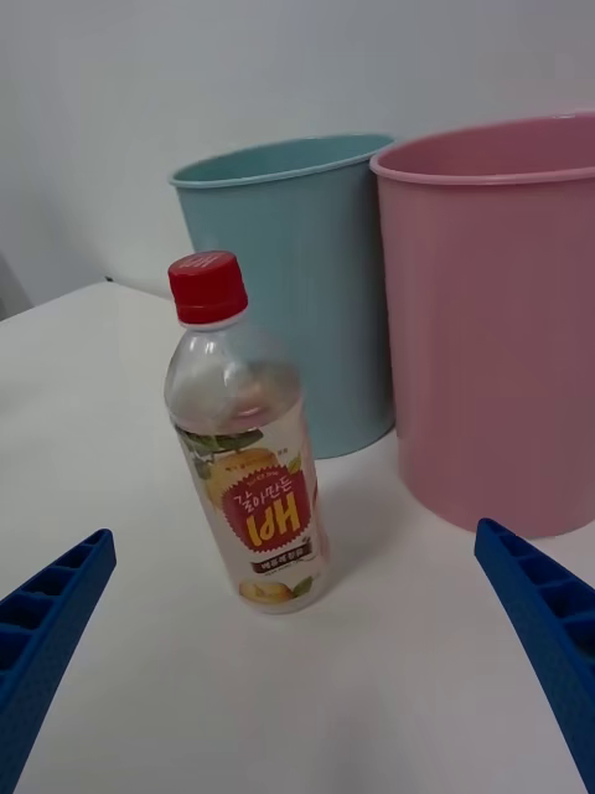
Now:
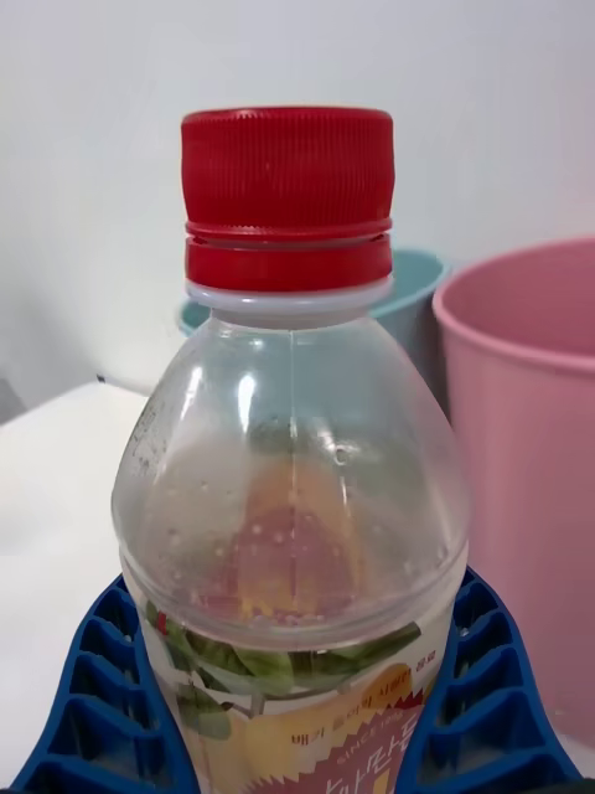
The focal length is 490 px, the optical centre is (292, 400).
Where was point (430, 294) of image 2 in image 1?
[369, 158]
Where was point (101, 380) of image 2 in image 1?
[109, 280]
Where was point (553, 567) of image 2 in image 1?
[441, 373]
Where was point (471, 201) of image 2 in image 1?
[428, 92]
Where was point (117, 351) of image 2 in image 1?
[123, 251]
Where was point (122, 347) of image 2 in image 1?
[128, 247]
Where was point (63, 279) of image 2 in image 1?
[74, 179]
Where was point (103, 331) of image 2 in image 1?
[111, 232]
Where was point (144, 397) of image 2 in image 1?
[147, 296]
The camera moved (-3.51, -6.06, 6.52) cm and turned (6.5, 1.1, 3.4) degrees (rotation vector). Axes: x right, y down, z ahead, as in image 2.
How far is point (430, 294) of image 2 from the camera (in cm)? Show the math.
Same point in image 1: (369, 158)
Lens distortion: small
With the camera's turn undone = (369, 158) rotated by (-6.5, -1.1, -3.4) degrees = (344, 221)
Disparity in x = 344 - 430 = -86 px
Pixels from centre = 344 - 292 = 52 px
Depth = (focal length * move right - pixels from centre * move ahead) / disparity = (490 * (-3.51) - 52 * 6.52) / (-86) = (-1719.9 - 339.04) / (-86) = -2058.94 / (-86) = 23.9 cm
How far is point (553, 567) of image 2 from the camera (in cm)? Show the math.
Same point in image 1: (441, 373)
Lens distortion: small
With the camera's turn undone = (441, 373) rotated by (-6.5, -1.1, -3.4) degrees = (430, 420)
Disparity in y = 420 - 567 = -147 px
Pixels from centre = 420 - 400 = 20 px
Depth = (focal length * move down - pixels from centre * move ahead) / disparity = (490 * (-6.06) - 20 * 6.52) / (-147) = (-2969.4 - 130.4) / (-147) = -3099.8 / (-147) = 21.1 cm
